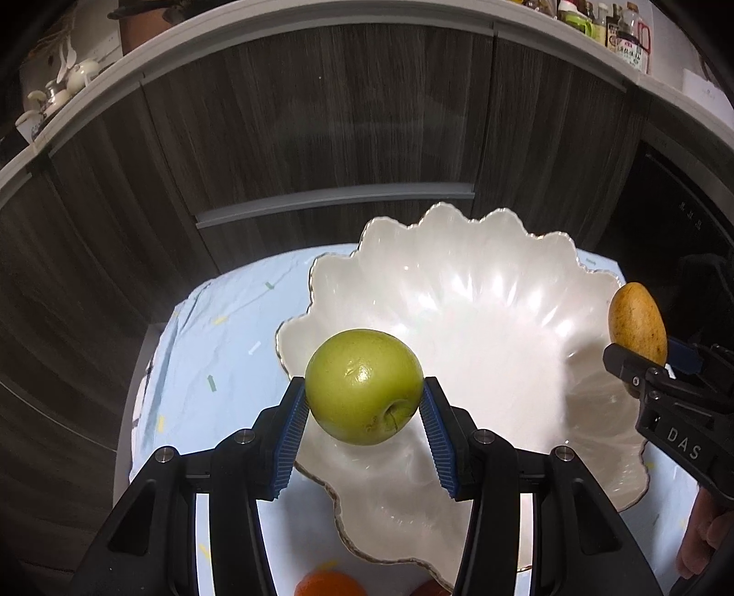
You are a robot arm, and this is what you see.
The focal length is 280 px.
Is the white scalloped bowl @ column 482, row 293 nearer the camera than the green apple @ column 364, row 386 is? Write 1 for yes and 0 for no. 0
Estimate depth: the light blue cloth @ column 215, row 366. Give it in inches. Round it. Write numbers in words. nine inches
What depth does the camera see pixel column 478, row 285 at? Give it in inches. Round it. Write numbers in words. ten inches
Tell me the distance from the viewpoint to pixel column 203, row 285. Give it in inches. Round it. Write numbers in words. eleven inches
